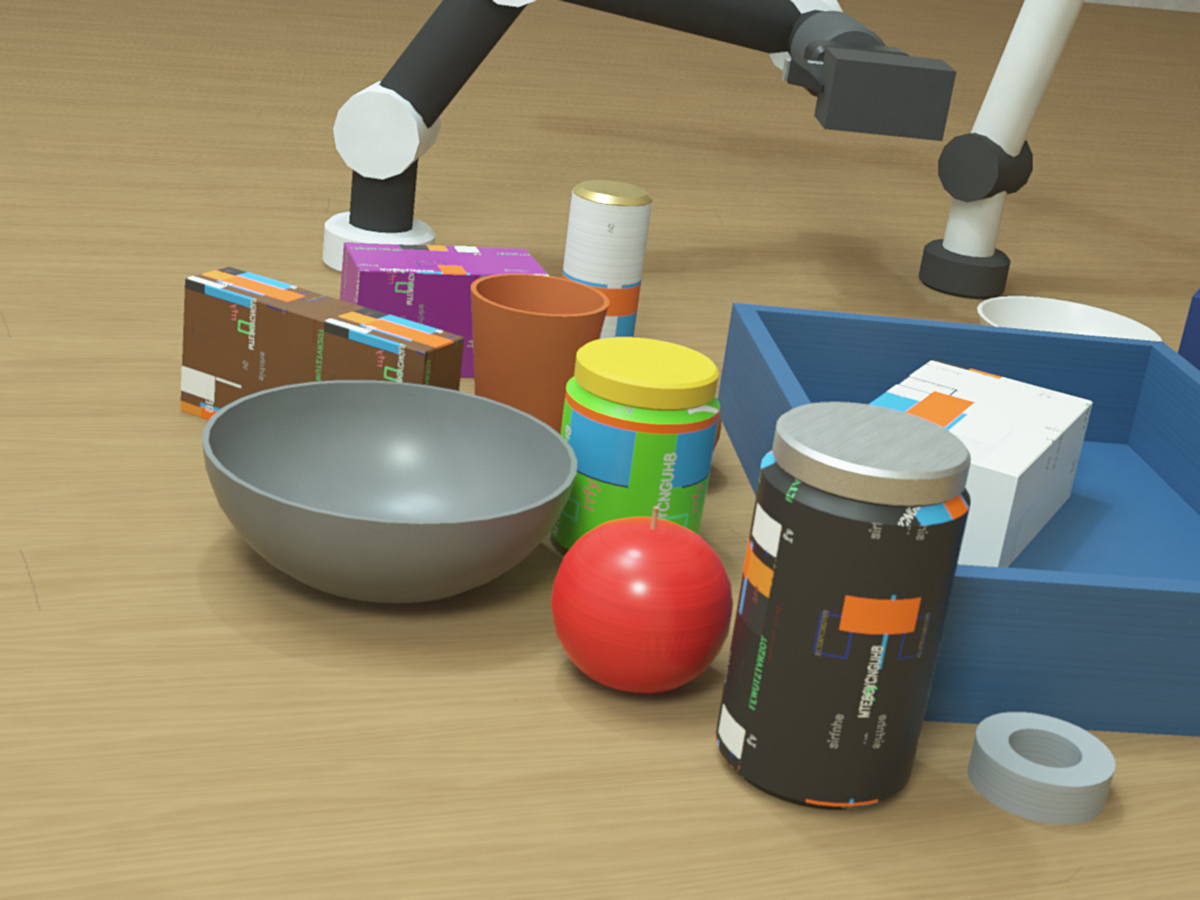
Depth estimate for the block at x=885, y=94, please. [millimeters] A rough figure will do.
1252

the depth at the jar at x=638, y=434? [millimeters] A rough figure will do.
876

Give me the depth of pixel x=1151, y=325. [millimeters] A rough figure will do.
1503

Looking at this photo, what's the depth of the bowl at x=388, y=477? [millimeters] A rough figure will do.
936

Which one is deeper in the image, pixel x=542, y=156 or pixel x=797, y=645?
pixel x=542, y=156

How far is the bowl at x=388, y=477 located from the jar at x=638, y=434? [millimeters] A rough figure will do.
149

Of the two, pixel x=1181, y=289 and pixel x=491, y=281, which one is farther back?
pixel x=1181, y=289

